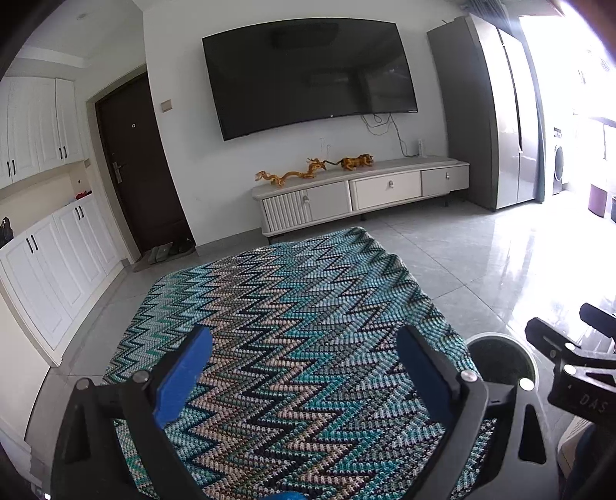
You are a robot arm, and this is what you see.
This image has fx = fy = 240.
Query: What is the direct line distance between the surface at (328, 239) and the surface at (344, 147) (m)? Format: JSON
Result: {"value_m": 1.398}
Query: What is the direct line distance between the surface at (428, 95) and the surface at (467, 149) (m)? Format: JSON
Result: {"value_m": 0.600}
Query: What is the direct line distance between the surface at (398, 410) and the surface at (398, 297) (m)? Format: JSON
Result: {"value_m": 0.182}
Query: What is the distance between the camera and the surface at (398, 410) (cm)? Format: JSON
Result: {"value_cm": 19.5}
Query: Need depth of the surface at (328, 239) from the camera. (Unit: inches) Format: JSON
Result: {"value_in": 21.8}
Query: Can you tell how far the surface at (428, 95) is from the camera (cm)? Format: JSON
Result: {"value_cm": 154.3}
